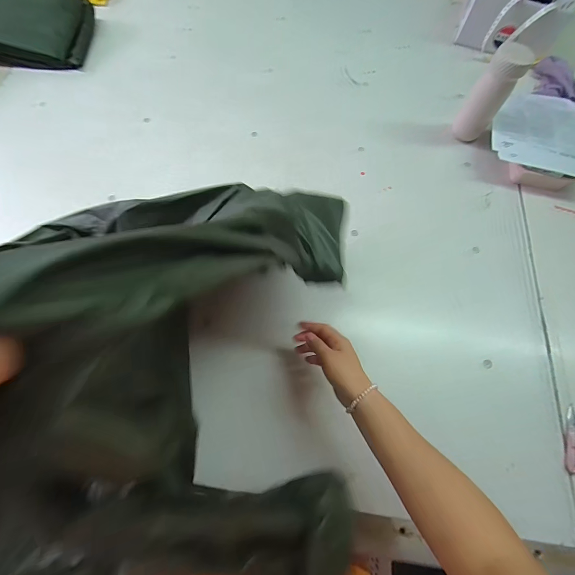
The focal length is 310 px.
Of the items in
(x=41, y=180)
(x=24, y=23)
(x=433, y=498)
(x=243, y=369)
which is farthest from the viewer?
(x=24, y=23)

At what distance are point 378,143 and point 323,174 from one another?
0.157 m

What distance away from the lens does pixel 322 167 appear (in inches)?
26.99

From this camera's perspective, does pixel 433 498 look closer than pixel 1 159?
Yes

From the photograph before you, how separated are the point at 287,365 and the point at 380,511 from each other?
0.794ft

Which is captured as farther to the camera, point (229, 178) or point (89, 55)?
point (89, 55)

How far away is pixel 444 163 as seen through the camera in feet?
2.344

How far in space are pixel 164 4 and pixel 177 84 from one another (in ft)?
1.092

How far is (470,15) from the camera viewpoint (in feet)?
2.622

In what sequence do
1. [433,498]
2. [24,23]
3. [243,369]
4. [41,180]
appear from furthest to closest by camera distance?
[24,23]
[41,180]
[243,369]
[433,498]

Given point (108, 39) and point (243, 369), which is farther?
point (108, 39)

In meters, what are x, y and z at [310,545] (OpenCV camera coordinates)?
(0.022, 0.254, 0.309)

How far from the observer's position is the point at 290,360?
1.682 feet

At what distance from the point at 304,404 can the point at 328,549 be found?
0.196 metres

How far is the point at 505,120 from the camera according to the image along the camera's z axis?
0.693m

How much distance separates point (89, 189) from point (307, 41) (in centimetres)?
69.1

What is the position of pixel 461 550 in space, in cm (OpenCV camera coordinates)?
(16.6, 25.0, 29.9)

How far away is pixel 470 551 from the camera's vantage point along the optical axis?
0.296 metres

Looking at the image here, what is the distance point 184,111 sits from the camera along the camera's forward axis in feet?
2.387

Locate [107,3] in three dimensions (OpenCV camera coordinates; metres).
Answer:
(-0.483, -0.763, 0.844)

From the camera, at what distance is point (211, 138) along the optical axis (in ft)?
2.319

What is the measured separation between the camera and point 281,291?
1.700ft

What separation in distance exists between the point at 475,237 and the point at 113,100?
0.840 m
